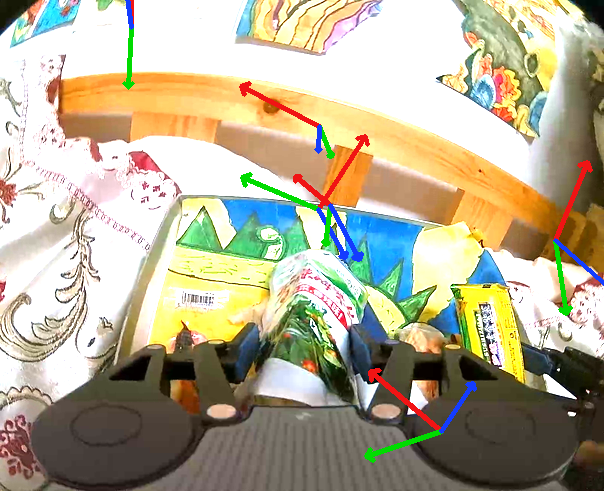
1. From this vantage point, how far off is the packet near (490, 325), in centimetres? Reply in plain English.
The camera depth at the packet near (490, 325) is 16.7 cm.
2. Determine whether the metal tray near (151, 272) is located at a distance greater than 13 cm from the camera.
Yes
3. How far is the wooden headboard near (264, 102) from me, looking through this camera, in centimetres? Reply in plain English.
Relative to the camera, the wooden headboard near (264, 102) sits at a depth of 27.2 cm.
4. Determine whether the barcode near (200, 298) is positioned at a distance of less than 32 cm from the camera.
Yes
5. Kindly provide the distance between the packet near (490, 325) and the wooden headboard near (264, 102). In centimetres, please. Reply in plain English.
The Euclidean distance from the packet near (490, 325) to the wooden headboard near (264, 102) measures 30.5 cm.
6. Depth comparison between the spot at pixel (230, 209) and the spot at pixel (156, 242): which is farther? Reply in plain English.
Ranking the spot at pixel (230, 209) and the spot at pixel (156, 242) by depth, the farther comes out as the spot at pixel (230, 209).
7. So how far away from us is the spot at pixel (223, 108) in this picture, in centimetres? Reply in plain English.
The spot at pixel (223, 108) appears at a camera distance of 27.3 cm.
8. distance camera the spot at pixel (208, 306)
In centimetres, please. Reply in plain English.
From where the picture was taken, the spot at pixel (208, 306) is about 20.7 cm away.
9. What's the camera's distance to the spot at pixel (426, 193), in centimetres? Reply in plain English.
The spot at pixel (426, 193) has a depth from the camera of 34.0 cm.
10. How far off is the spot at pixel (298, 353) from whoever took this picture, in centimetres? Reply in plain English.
The spot at pixel (298, 353) is at a depth of 11.8 cm.
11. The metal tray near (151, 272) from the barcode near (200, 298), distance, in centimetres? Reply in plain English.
The estimated distance from the barcode near (200, 298) to the metal tray near (151, 272) is 4.6 cm.
